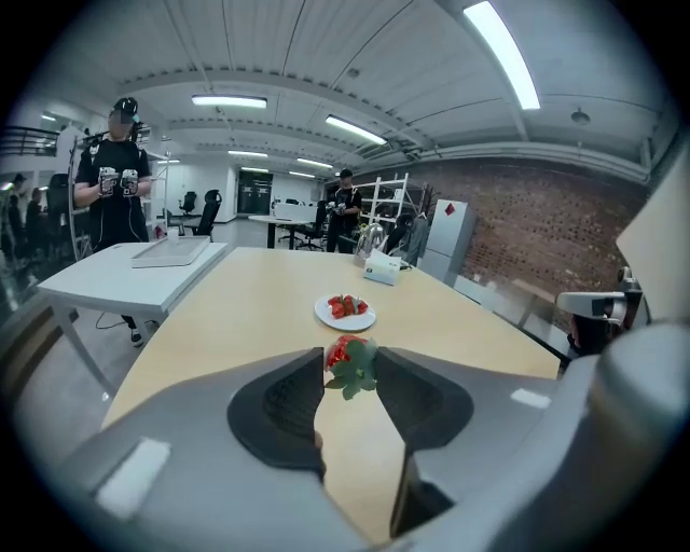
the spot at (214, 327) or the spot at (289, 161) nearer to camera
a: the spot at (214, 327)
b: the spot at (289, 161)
a: the spot at (214, 327)
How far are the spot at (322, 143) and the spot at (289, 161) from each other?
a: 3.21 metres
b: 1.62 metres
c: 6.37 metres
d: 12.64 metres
b: 1.62 metres
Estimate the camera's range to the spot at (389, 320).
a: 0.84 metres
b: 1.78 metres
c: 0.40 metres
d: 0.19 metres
c: 0.40 metres
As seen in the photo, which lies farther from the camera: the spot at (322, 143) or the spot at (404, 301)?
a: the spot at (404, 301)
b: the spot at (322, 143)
b: the spot at (322, 143)
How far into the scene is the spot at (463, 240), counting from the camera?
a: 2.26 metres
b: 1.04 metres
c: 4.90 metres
a: 2.26 metres
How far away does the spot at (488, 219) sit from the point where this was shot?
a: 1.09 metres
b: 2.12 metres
b: 2.12 metres
